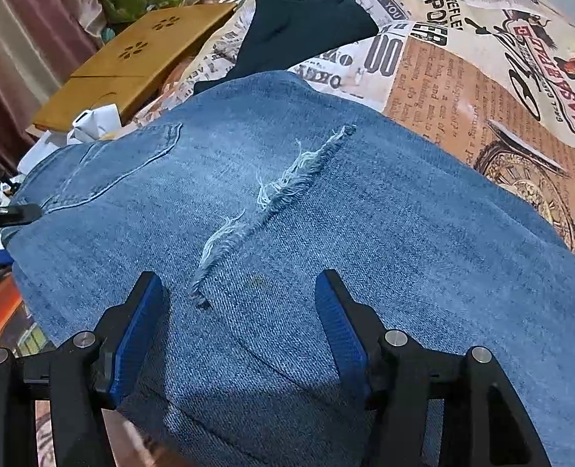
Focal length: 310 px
**Question:** What's the z-distance of the frayed rip at (273, 196) from the camera?
A) 5.6 in B) 3.1 in
**Answer:** A)

**Question:** The spot at pixel (56, 273) or the wooden lap table at (137, 66), farther from camera?
A) the spot at pixel (56, 273) B) the wooden lap table at (137, 66)
**Answer:** B)

**Question:** Can you tell how far the spot at pixel (277, 308) is from the camera?
A) 4.5 in B) 3.2 in
**Answer:** A)

